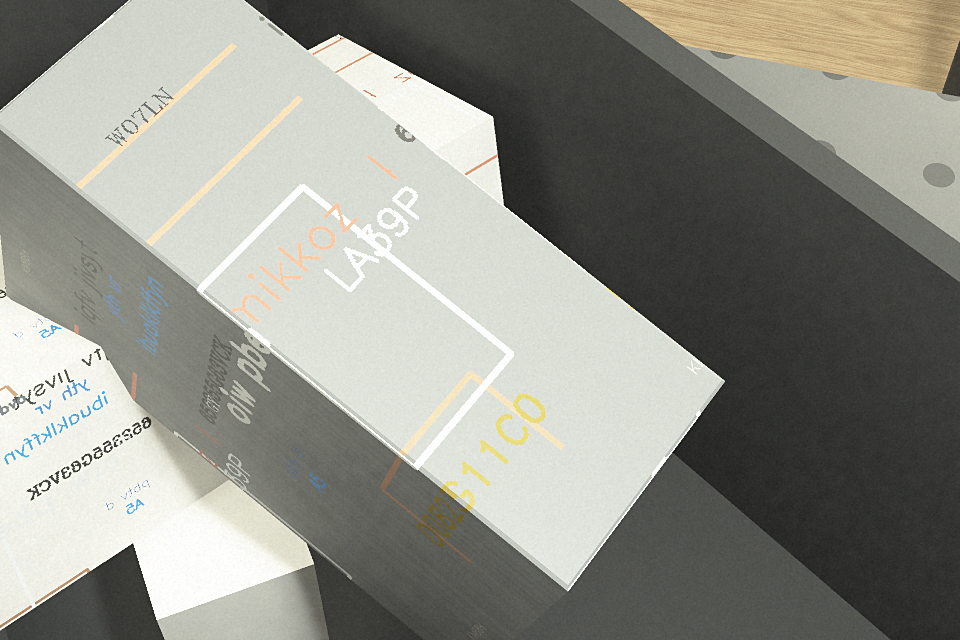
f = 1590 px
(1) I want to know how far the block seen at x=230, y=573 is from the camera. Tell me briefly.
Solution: The depth of the block seen at x=230, y=573 is 0.449 metres.
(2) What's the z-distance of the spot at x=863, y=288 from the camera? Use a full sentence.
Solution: The distance between the lens and the spot at x=863, y=288 is 0.404 metres.
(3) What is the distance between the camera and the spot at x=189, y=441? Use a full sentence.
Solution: The picture puts the spot at x=189, y=441 at a depth of 0.421 metres.
